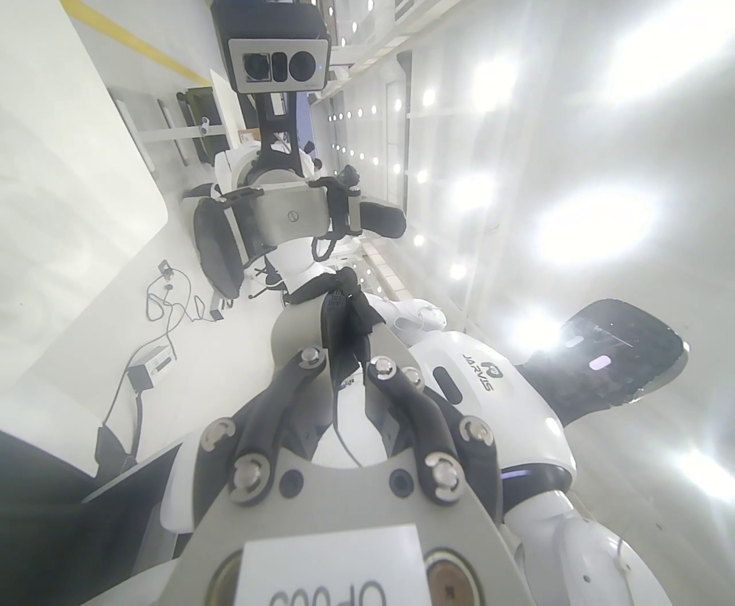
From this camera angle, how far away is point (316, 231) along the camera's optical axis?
209mm

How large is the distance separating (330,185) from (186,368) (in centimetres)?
192.8

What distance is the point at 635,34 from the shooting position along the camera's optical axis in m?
2.54

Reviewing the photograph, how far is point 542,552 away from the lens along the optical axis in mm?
325

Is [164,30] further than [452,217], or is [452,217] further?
[452,217]

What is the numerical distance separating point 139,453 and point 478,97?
585.5cm

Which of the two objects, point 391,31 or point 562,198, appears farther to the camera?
point 391,31

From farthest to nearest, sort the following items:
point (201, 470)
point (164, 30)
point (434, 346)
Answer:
1. point (164, 30)
2. point (434, 346)
3. point (201, 470)

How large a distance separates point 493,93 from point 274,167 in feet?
17.33

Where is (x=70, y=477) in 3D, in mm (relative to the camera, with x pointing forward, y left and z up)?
(546, 603, -377)

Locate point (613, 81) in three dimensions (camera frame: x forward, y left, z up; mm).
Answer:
(2734, -2776, 2340)

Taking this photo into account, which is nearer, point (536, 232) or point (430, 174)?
point (536, 232)

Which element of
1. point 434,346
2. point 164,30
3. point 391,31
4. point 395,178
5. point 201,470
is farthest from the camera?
point 395,178

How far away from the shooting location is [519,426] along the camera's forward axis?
1.238 feet

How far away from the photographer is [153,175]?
5.980 ft

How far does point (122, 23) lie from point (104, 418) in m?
2.61

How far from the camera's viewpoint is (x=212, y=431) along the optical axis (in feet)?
0.23

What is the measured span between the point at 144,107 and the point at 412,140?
5.38 meters

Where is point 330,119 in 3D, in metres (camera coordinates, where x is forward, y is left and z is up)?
(6.707, 0.603, 4.745)

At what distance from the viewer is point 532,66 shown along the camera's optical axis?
3.40 meters

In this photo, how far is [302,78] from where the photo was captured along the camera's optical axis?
178 mm

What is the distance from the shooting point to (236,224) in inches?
6.89

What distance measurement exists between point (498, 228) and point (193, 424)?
4771mm
